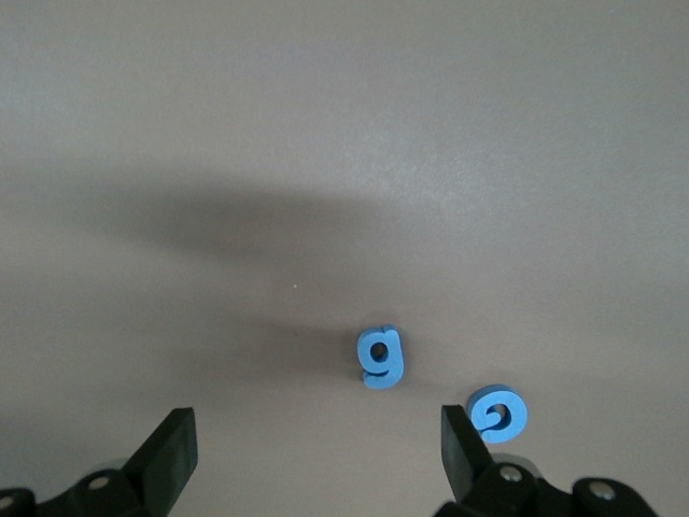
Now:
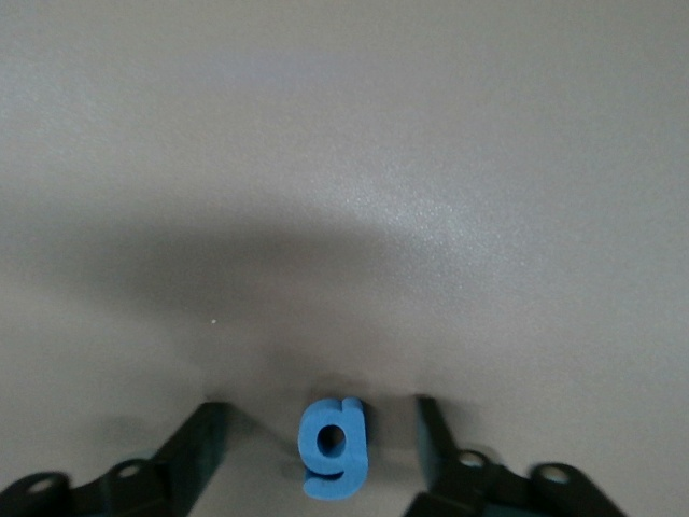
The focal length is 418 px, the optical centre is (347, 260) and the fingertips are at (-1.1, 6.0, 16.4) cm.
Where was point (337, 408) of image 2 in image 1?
[381, 331]
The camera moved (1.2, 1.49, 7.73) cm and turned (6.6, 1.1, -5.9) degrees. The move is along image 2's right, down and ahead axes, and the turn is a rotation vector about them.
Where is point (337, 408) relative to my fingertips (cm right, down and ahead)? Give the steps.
Same point in image 1: (381, 331)
Lens distortion: small
Without the rotation = (381, 331) rotated by (-6.6, -1.1, 5.9) degrees = (364, 384)
Shift in x = 364 - 337 = 27 px
Pixels from centre = 364 - 347 = 17 px
Depth = (focal length · move right - pixels from centre · move ahead) / shift = (418 · 1.2 - 17 · 7.73) / 27 = (501.6 - 131.41) / 27 = 370.19 / 27 = 13.7 cm
Right of the camera = (x - centre x) · depth / focal length = (337 - 347) · 13.7 / 418 = -0.3 cm
Down from the camera = (y - centre y) · depth / focal length = (408 - 260) · 13.7 / 418 = 4.9 cm
Offset = (right, down, depth) - fingertips = (-0.3, 4.9, 13.7) - (-1.1, 6.0, 16.4) = (0.8, -1.1, -2.7) cm
Would the fingertips close on that exact spot? maybe
